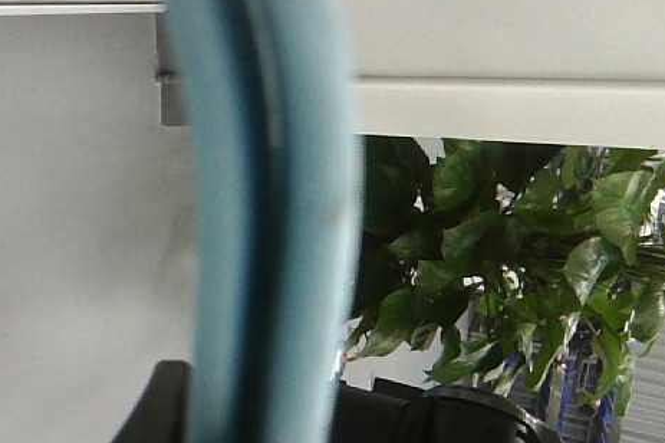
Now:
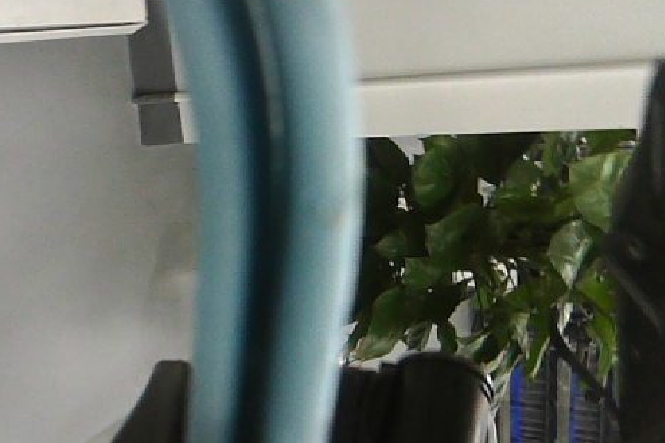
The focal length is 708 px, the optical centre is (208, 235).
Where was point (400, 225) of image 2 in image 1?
[415, 226]
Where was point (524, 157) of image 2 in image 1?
[546, 167]
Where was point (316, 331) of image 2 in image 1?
moved
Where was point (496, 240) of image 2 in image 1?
[510, 249]
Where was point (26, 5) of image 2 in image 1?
out of view
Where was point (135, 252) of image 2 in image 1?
[146, 232]
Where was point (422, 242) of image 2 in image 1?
[438, 245]
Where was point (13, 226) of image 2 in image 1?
[28, 200]
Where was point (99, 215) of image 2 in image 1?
[114, 193]
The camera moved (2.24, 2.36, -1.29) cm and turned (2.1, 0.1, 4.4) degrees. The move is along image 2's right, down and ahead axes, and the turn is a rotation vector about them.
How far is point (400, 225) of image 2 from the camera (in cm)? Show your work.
Same point in image 1: (415, 226)
Lens distortion: small
With the camera's turn undone = (415, 226) rotated by (-2.1, -0.1, -4.4) degrees = (413, 236)
Parallax in x = 413 - 400 = 13 px
Pixels from centre = 413 - 208 = 205 px
Depth = (focal length * move right - pixels from centre * move ahead) / parallax = (708 * 2.24 - 205 * (-1.29)) / 13 = (1585.92 - (-264.45)) / 13 = 1850.37 / 13 = 142.3 cm
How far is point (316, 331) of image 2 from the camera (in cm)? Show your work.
Same point in image 1: it moved, so can't triangulate
Estimated depth ~ 6.8 cm
